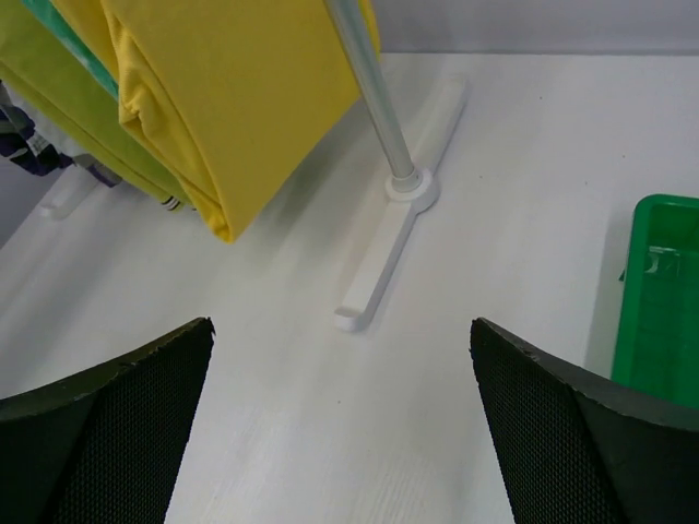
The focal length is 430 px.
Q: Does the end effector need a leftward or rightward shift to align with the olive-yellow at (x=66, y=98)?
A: left
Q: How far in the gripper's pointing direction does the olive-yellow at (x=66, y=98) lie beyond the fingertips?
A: 30.3 cm
